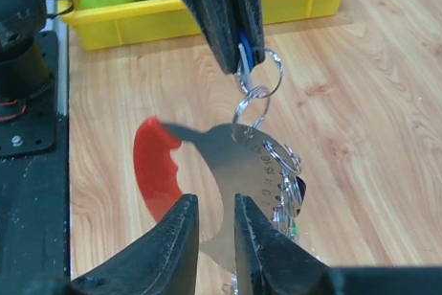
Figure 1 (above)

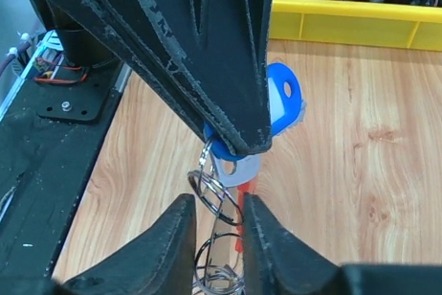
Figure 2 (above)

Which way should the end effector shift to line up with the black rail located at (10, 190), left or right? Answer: Left
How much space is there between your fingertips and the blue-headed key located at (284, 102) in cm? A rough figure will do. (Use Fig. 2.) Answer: About 5 cm
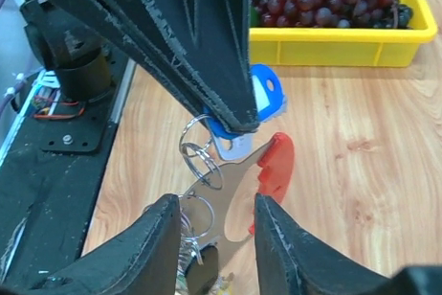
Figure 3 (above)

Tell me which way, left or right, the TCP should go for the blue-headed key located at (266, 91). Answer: Right
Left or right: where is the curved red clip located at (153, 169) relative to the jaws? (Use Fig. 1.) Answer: Left
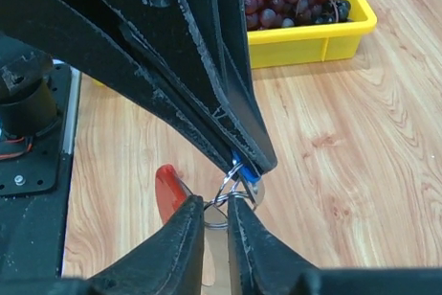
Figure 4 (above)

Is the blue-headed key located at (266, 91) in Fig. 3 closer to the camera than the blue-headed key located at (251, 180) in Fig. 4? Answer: No
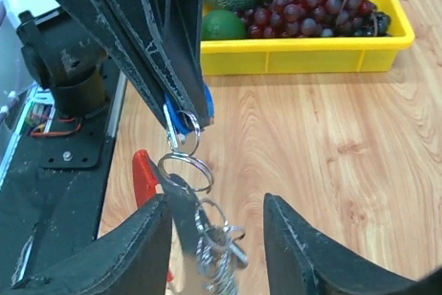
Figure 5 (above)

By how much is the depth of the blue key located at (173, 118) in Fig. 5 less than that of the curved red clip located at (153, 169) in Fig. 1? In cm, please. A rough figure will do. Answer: 7 cm
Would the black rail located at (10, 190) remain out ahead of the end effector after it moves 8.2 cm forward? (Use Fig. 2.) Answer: Yes
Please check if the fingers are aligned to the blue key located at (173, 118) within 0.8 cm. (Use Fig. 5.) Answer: No
